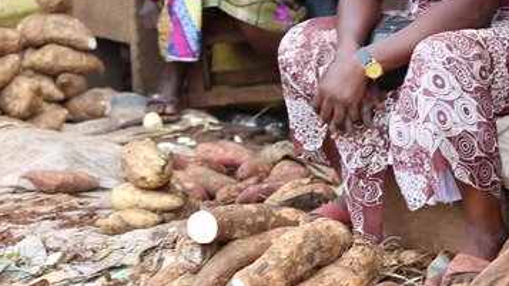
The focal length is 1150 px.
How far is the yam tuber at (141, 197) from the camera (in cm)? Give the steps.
Edge pixels: (109, 196), (184, 200)
Real size ~ 24.2 cm
Size in pixels = sqrt((184 - 109)**2 + (200 - 196)**2) = 75 px
Distance = focal length * real size / size in pixels = 1150 * 24.2 / 75 = 371.1 cm
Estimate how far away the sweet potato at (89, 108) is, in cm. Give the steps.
Edge pixels: (65, 106), (108, 106)
Real size ~ 18.5 cm
Size in pixels = 108 - 65 = 43 px
Distance = focal length * real size / size in pixels = 1150 * 18.5 / 43 = 494.8 cm
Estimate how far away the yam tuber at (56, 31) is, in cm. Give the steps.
Edge pixels: (15, 28), (92, 33)
Real size ~ 32.5 cm
Size in pixels = sqrt((92 - 15)**2 + (33 - 28)**2) = 77 px
Distance = focal length * real size / size in pixels = 1150 * 32.5 / 77 = 485.4 cm
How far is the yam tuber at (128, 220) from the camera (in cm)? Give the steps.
Edge pixels: (97, 227), (159, 214)
Real size ~ 19.9 cm
Size in pixels = sqrt((159 - 97)**2 + (227 - 214)**2) = 63 px
Distance = focal length * real size / size in pixels = 1150 * 19.9 / 63 = 363.3 cm
